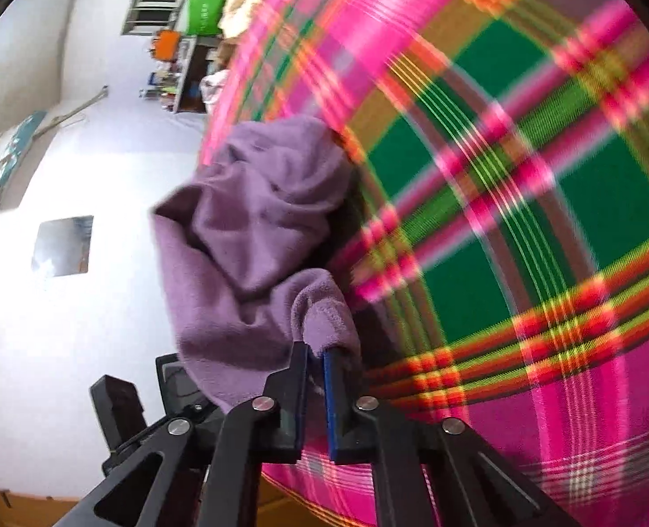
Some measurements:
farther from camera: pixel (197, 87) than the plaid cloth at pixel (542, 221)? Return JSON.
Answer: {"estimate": true}
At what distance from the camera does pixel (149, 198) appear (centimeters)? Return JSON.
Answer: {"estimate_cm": 141.3}
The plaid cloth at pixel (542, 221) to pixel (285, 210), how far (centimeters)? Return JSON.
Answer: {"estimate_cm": 11.6}
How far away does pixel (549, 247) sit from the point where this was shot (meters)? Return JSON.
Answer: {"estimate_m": 0.065}
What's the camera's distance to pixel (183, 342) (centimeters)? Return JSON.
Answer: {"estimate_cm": 11.6}
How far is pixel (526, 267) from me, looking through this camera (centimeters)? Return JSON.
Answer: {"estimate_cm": 7.2}
